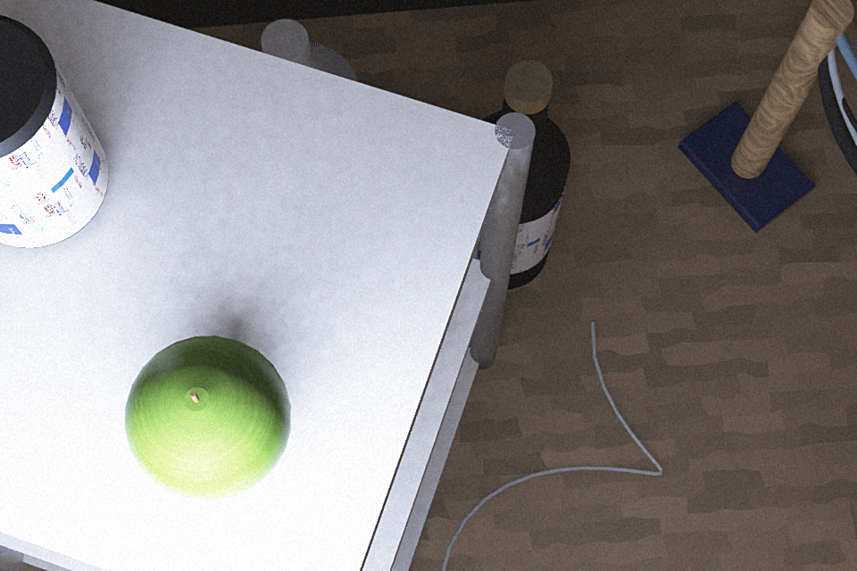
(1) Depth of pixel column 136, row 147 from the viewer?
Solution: about 69.3 cm
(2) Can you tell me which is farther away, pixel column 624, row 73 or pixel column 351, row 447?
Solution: pixel column 624, row 73
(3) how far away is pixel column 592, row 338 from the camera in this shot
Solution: about 110.7 cm
